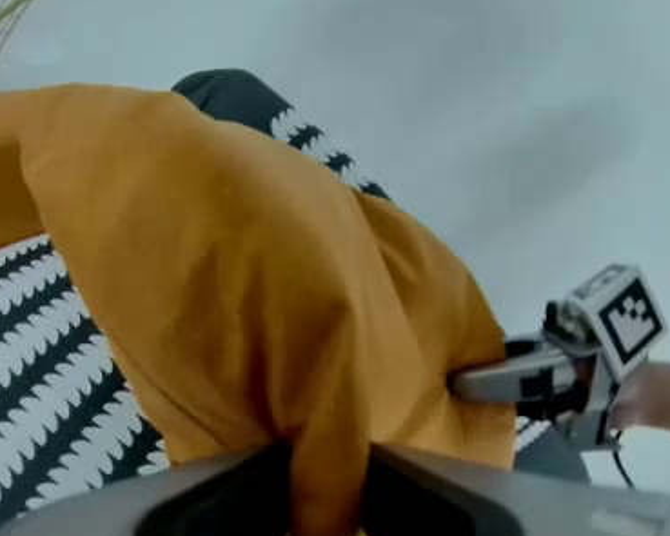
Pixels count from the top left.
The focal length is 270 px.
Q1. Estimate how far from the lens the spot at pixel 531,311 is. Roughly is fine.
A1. ~51 centimetres

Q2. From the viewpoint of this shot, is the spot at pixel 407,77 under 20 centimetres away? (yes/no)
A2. no

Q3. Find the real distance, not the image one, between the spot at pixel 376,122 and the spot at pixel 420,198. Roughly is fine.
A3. ~15 centimetres

